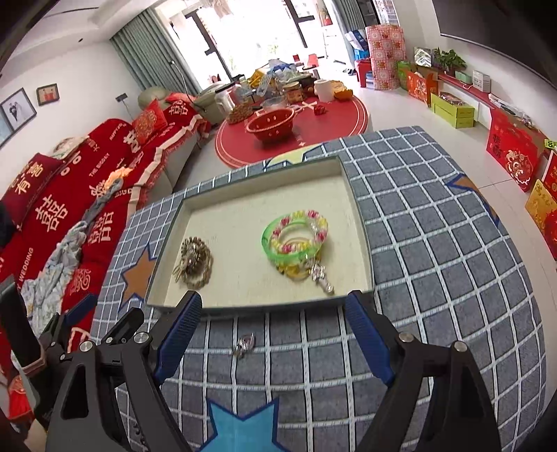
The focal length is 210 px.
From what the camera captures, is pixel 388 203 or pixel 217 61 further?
pixel 217 61

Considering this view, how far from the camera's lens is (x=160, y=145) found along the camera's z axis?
1.383 metres

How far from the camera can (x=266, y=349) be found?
203 mm

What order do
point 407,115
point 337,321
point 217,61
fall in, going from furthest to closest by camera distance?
point 217,61
point 407,115
point 337,321

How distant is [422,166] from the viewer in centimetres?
26.6

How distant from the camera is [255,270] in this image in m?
0.266

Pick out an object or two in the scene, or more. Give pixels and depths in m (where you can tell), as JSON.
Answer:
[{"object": "silver charm", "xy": [318, 272], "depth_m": 0.224}, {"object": "shallow grey tray", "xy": [359, 226]}]

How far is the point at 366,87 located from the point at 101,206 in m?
2.801

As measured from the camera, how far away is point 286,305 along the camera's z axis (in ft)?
0.646

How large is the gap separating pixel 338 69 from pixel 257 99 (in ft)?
9.648

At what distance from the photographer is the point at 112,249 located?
833 millimetres

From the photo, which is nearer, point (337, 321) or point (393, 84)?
point (337, 321)

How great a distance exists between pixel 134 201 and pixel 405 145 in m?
1.251

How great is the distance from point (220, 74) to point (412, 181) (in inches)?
186.88

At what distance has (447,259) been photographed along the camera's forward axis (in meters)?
0.180

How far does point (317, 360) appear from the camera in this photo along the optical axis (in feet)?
0.589

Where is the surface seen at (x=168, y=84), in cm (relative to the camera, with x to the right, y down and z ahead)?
(-155.8, -229.7, 231.5)

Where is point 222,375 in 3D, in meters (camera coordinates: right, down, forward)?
(-0.056, 0.154, 0.199)
